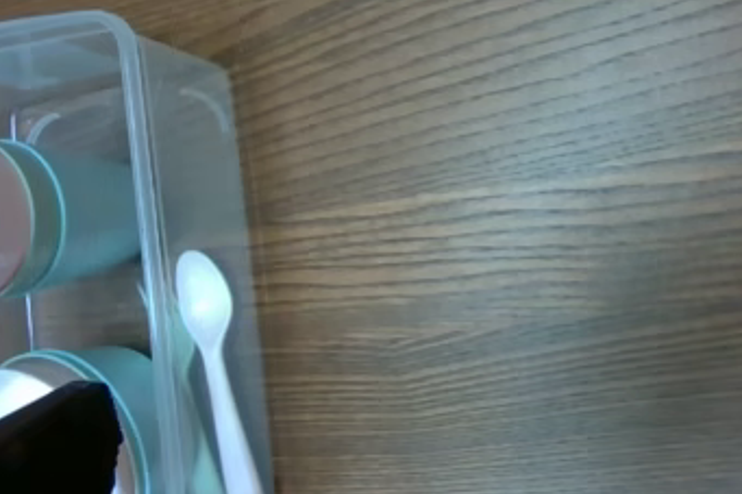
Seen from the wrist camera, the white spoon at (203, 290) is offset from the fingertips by 5in to the left.
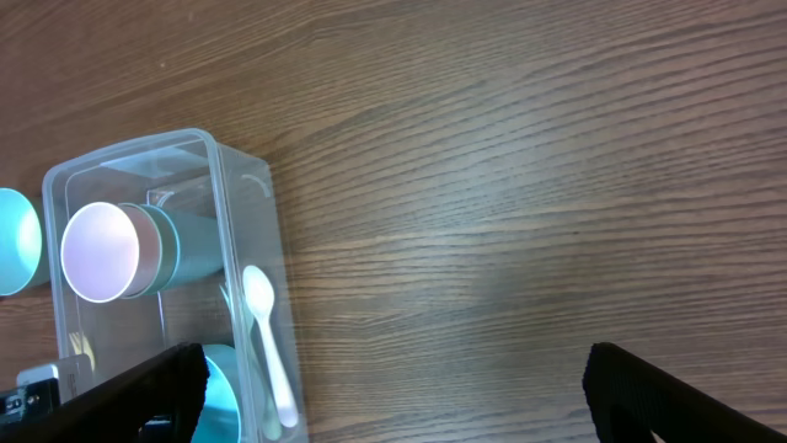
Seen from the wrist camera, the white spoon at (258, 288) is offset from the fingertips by 5in to the left.
